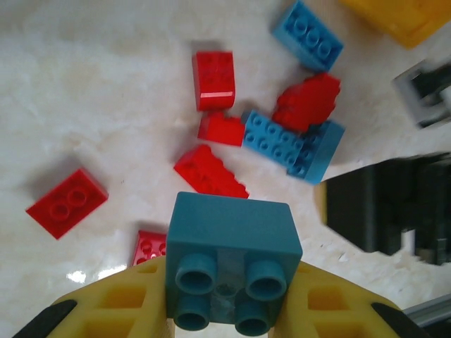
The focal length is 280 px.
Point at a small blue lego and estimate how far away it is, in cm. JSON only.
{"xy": [266, 137], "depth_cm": 25.5}
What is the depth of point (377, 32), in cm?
30.0
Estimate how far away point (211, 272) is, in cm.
6.3
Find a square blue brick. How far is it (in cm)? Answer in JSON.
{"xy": [234, 253], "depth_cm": 6.5}
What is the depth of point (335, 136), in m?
0.265
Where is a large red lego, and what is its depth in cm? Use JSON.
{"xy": [72, 200], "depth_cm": 20.9}
